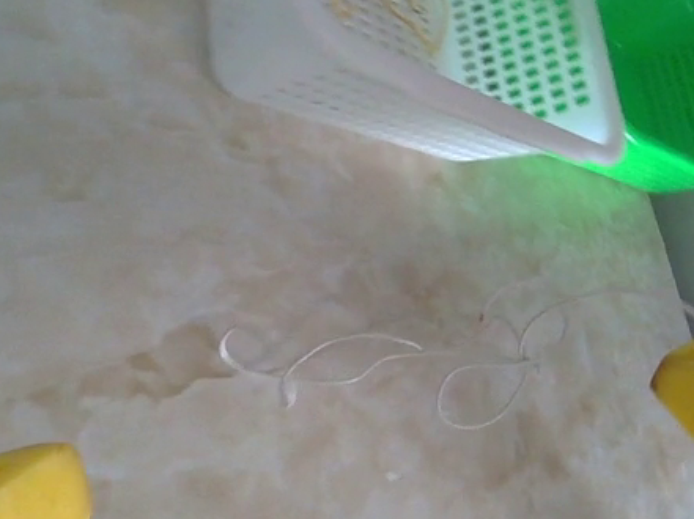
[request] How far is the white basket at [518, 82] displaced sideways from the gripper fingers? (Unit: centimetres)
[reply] 8.2 to the right
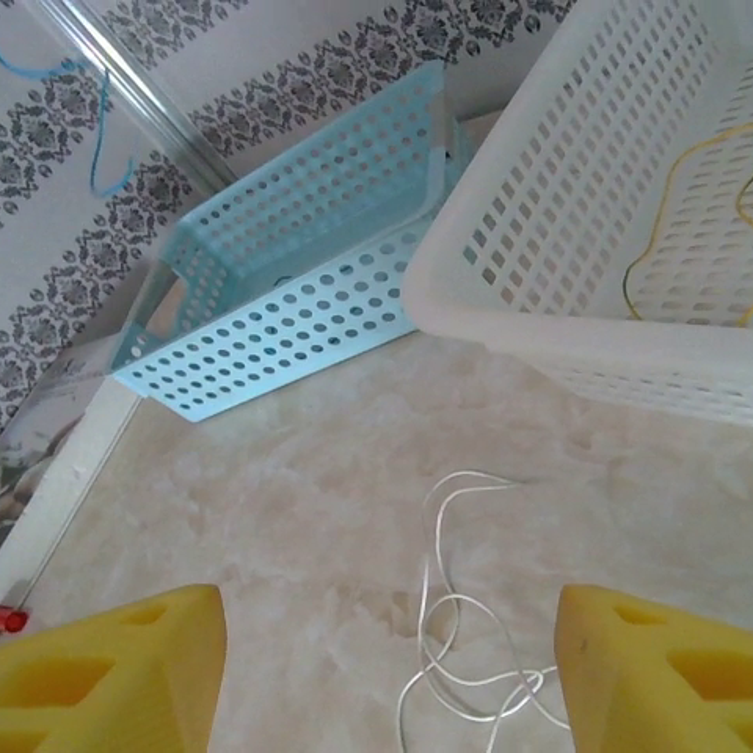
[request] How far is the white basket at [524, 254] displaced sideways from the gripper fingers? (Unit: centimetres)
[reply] 6.6 to the right
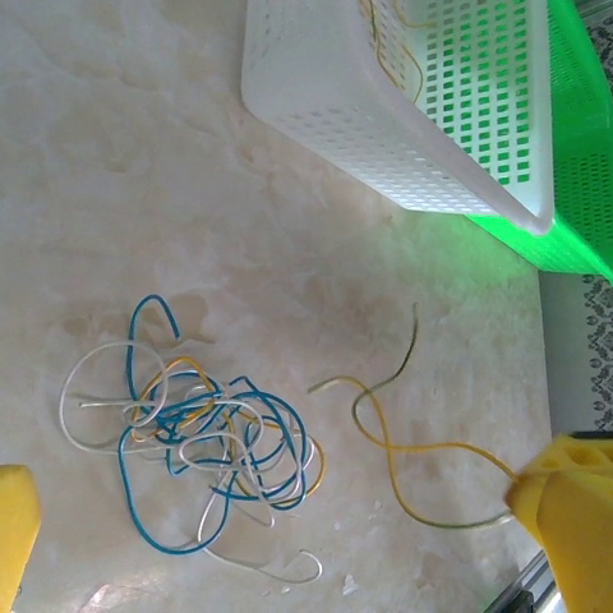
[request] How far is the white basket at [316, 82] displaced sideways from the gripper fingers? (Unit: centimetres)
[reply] 1.3 to the right
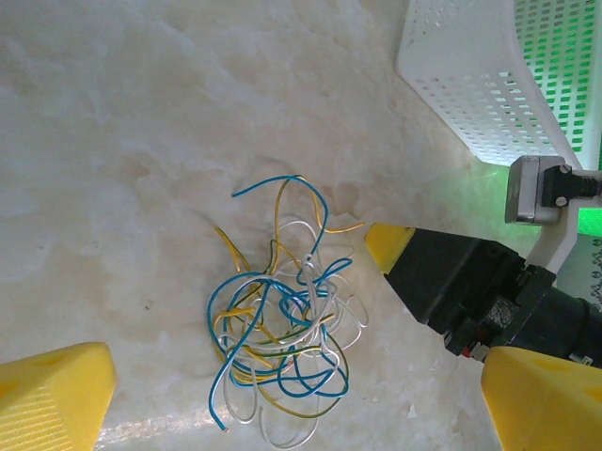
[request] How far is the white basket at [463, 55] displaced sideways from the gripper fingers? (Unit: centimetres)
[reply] 11.6 to the right
